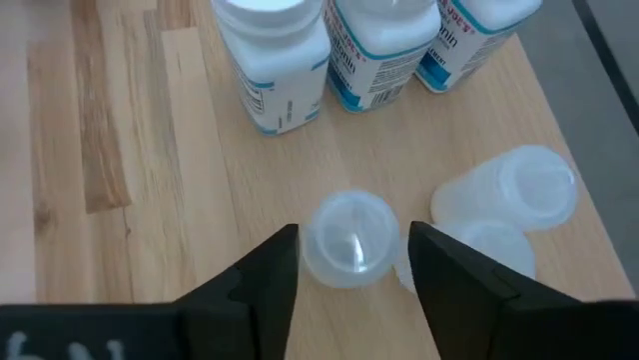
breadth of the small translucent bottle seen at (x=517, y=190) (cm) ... 2.6
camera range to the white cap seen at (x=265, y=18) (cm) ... 10.3
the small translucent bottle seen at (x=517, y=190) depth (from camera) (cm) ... 11.9
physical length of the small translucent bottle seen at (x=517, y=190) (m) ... 0.059
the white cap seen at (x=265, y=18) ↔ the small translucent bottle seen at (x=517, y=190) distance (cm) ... 10.6
